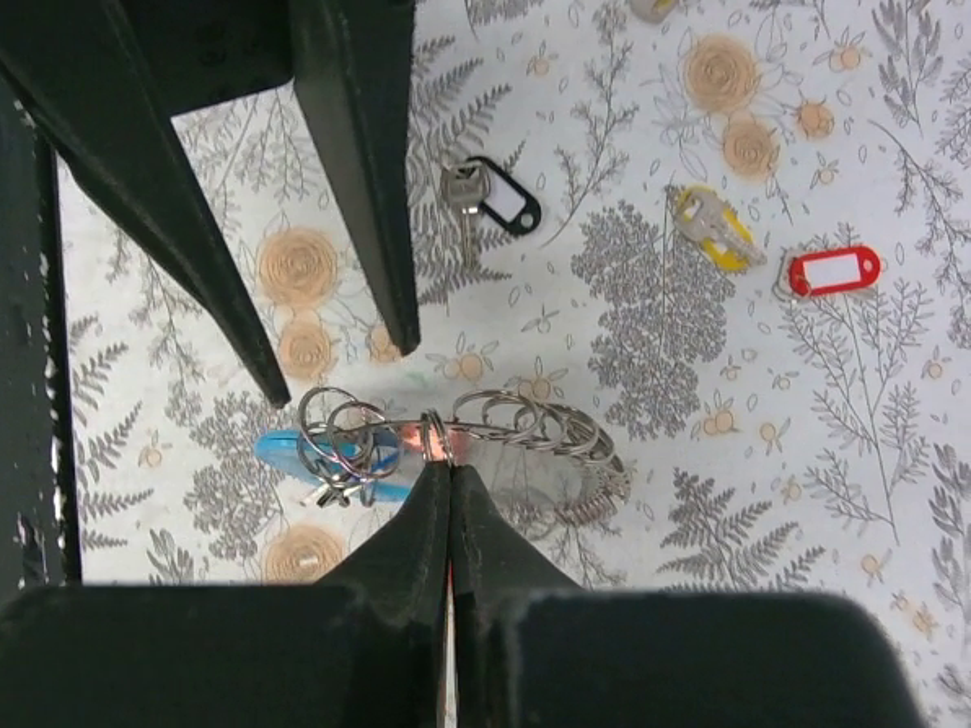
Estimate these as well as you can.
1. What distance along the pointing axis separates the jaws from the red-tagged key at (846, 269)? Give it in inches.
around 7.0 inches
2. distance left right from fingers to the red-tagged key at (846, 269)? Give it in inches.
7.9 inches right
